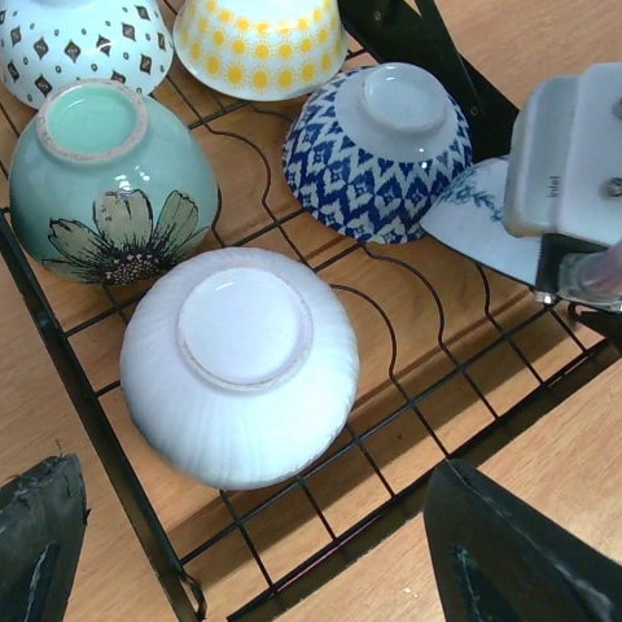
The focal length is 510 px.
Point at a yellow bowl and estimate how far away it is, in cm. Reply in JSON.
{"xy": [262, 51], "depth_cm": 31.4}
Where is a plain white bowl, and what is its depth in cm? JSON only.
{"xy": [239, 357], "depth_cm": 20.2}
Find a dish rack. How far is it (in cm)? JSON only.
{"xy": [441, 388], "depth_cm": 29.0}
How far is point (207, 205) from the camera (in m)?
0.286
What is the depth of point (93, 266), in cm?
26.5
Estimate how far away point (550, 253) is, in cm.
14.4
